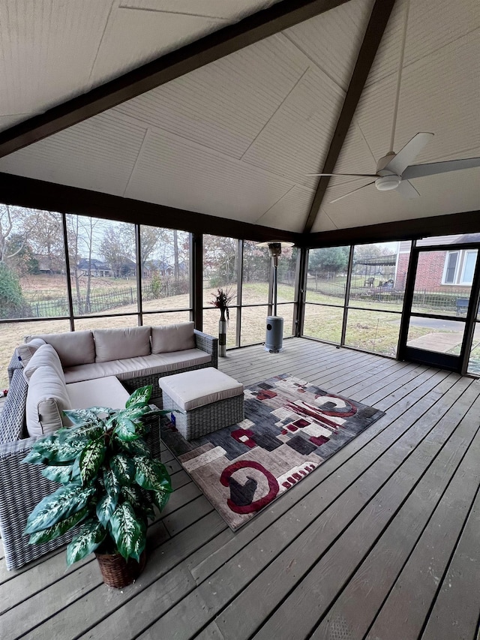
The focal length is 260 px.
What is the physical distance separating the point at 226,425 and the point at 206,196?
3607mm

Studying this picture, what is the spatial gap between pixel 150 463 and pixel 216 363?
274 centimetres

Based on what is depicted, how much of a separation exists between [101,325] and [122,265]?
102cm

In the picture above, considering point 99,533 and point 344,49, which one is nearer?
point 99,533

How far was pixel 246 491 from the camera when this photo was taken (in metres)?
2.05

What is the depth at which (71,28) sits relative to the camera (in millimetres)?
1674

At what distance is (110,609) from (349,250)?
248 inches

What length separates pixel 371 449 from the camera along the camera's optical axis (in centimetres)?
258

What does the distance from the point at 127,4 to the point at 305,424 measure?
373 centimetres

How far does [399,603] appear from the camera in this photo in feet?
4.50

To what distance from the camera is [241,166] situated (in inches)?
155

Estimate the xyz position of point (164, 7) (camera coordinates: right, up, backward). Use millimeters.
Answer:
(-491, 2038, -1708)

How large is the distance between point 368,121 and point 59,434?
4.57m

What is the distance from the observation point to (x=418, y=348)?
16.5ft

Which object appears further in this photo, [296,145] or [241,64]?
[296,145]

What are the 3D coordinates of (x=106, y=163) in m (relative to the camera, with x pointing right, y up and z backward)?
(-1.71, 2.02, -3.37)

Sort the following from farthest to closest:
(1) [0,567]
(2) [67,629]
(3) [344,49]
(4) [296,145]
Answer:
(4) [296,145]
(3) [344,49]
(1) [0,567]
(2) [67,629]

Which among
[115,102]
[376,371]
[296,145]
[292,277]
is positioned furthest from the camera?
[292,277]

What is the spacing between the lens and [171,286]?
15.9 ft

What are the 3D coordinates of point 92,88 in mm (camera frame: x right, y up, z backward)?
(-1259, 1973, -2238)

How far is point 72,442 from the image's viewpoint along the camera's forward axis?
124cm

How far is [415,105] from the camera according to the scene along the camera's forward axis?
3.00m

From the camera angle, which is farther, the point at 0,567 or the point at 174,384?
the point at 174,384
